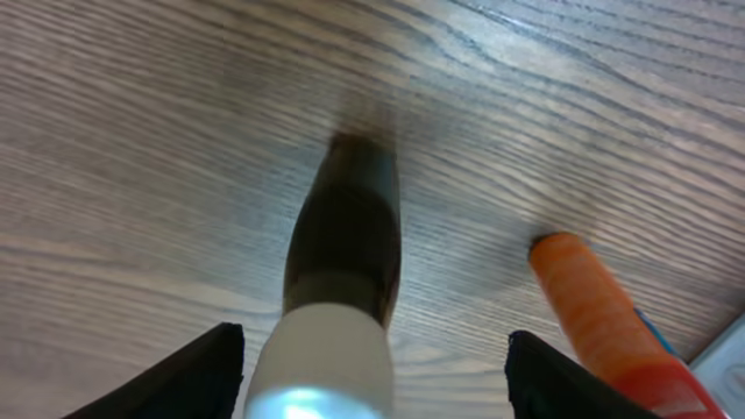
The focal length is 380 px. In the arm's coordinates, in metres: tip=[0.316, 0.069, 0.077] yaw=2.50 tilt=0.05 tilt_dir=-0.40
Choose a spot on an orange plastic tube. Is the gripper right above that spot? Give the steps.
Orange plastic tube: at (619, 349)
Spot straight below the gripper: (381, 200)
Gap right in the picture ≈ 0.079 m
Gap up in the picture ≈ -0.021 m
Picture right, in the arm's axes = (cos(yaw), sin(yaw)) = (cos(2.50), sin(2.50)) = (-0.801, 0.598)
Picture up, in the arm's axes = (-sin(yaw), cos(yaw)) = (-0.598, -0.801)
Move = gap right × picture right + gap up × picture up = 0.079 × (-0.801, 0.598) + (-0.021) × (-0.598, -0.801) = (-0.051, 0.064) m
New position = tip + move = (0.316, 0.069) + (-0.051, 0.064) = (0.265, 0.133) m
Length of the move = √((-0.051)² + 0.064²) = 0.082 m
Lined up (within 0.02 m)? 0.082 ≥ 0.02, so no
